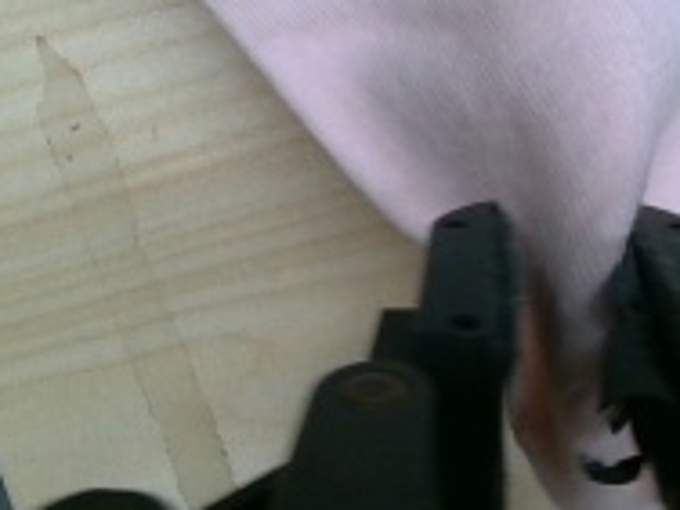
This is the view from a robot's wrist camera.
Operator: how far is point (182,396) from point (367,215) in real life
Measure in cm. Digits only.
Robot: 4
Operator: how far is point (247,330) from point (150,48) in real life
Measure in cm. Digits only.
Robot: 5
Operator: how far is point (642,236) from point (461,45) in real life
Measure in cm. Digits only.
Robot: 3
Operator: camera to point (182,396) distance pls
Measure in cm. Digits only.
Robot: 14
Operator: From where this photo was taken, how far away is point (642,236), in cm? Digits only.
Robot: 9
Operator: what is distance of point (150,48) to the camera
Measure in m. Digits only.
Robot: 0.14
